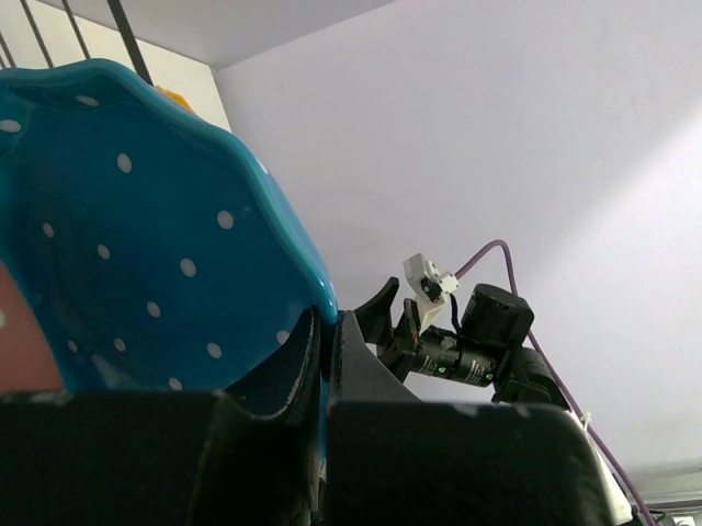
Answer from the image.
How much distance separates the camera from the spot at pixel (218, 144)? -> 0.140 m
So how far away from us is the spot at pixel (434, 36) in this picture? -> 0.704 m
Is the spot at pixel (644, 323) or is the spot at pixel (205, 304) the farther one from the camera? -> The spot at pixel (644, 323)
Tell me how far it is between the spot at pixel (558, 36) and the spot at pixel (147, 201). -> 0.746 m
